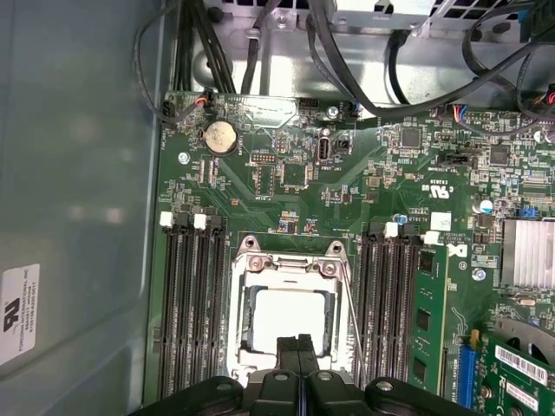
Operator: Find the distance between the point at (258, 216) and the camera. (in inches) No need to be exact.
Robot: approximately 9 inches
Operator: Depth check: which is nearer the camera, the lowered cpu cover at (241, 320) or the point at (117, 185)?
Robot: the point at (117, 185)
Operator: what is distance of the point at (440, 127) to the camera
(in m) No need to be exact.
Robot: approximately 0.22 meters
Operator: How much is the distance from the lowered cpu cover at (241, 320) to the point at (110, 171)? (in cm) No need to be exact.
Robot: approximately 12 centimeters
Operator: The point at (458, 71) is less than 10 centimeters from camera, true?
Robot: no
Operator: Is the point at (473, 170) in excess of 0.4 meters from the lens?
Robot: no
